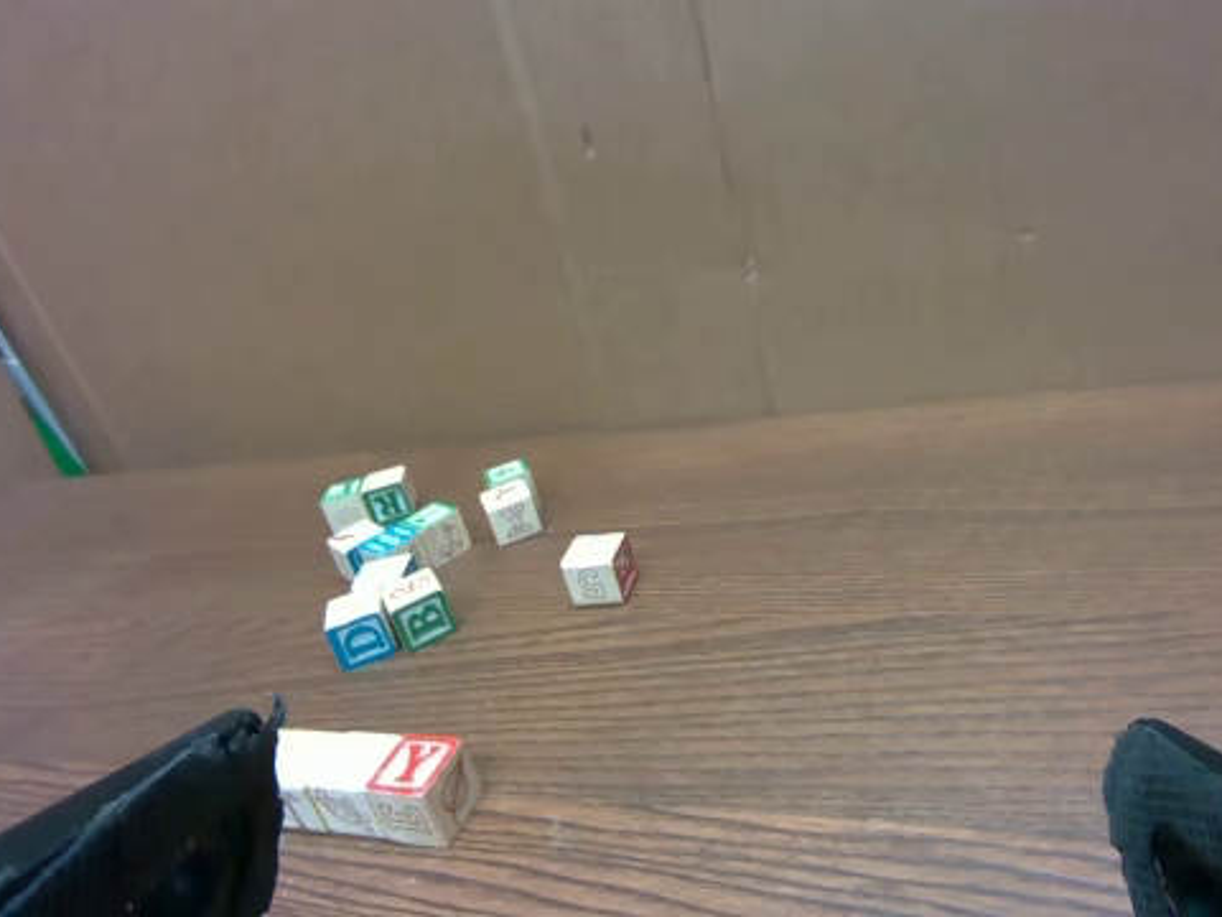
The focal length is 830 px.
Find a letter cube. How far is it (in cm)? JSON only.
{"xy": [411, 599], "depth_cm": 45.8}
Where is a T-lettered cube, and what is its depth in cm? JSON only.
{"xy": [599, 561], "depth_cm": 45.4}
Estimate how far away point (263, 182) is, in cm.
70.0
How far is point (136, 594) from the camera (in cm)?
61.0
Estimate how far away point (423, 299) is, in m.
0.704
